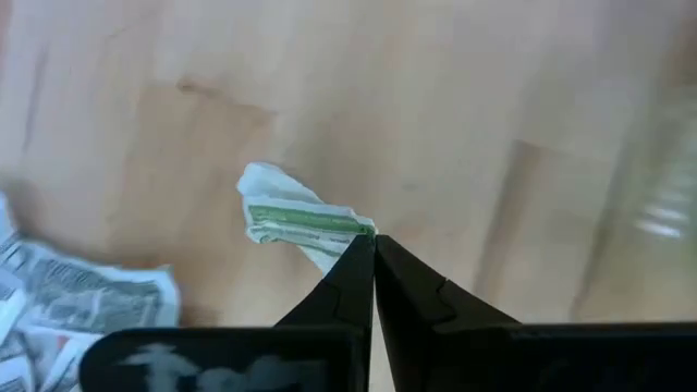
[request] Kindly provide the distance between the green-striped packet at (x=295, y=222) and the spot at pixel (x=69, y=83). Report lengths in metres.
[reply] The distance is about 0.088 m.
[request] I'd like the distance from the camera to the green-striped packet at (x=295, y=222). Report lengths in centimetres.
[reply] The green-striped packet at (x=295, y=222) sits about 12.3 cm away.
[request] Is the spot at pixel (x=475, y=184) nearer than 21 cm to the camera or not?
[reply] yes
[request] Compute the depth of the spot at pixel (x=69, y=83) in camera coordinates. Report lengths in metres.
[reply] Somewhere near 0.117 m.
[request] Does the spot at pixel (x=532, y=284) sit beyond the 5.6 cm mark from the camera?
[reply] yes
